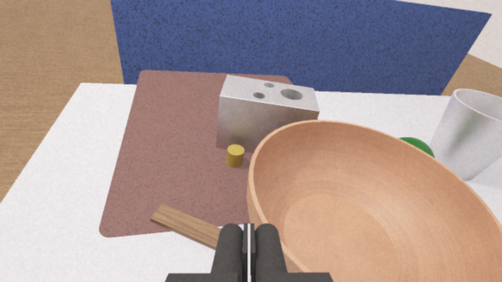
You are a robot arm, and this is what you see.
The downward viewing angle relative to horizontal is 37 degrees.
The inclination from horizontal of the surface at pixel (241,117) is 90 degrees.
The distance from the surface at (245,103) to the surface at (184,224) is 140 millimetres.
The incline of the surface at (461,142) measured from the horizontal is 82 degrees.
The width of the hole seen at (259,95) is 14 millimetres.
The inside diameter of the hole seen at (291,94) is 27 millimetres.
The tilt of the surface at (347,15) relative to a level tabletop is 90 degrees.
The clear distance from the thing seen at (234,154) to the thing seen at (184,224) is 81 millimetres.
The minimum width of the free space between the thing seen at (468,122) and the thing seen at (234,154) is 258 millimetres.
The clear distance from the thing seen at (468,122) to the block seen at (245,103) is 169 millimetres.
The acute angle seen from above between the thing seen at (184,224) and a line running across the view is 21 degrees.
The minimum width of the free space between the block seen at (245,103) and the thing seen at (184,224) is 105 millimetres.
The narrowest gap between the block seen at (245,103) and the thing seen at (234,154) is 12 millimetres.
